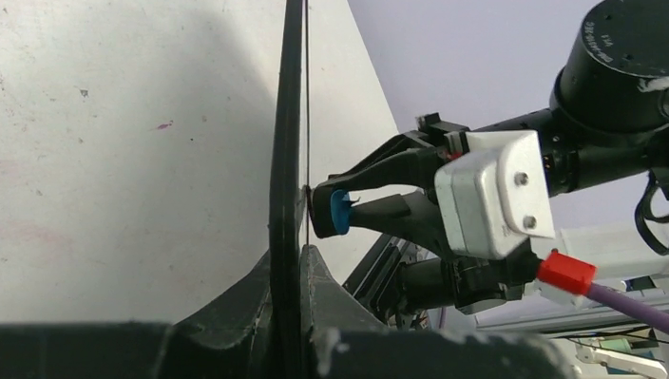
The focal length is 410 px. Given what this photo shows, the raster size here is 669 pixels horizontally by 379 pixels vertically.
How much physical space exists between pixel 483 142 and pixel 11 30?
0.252 meters

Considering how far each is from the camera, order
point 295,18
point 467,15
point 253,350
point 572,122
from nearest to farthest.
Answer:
point 253,350
point 295,18
point 572,122
point 467,15

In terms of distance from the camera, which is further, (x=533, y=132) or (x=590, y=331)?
(x=590, y=331)

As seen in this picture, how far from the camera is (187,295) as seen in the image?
0.252 meters

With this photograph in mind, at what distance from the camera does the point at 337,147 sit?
20.08 inches

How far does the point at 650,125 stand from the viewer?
222 millimetres

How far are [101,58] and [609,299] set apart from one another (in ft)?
0.982

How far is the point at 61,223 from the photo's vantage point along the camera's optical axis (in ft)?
0.651

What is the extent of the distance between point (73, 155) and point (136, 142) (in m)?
0.043

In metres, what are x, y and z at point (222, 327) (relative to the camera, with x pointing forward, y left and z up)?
(0.074, 0.021, -0.025)

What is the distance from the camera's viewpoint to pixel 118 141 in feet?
0.795

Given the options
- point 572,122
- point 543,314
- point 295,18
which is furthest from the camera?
point 543,314

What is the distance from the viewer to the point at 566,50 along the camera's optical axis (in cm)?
65.3

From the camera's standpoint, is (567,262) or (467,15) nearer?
(567,262)

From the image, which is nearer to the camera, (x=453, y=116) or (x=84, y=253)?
(x=84, y=253)

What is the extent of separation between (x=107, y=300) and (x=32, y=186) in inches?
2.68

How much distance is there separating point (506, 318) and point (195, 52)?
0.745m

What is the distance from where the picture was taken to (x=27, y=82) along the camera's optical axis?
205mm

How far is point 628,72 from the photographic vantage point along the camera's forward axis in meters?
0.192

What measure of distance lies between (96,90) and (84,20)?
47 mm

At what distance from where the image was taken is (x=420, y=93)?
0.750 metres

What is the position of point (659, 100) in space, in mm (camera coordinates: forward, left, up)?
(204, -154, 42)

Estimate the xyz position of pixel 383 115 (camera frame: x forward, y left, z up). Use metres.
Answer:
(0.707, -0.082, 0.125)
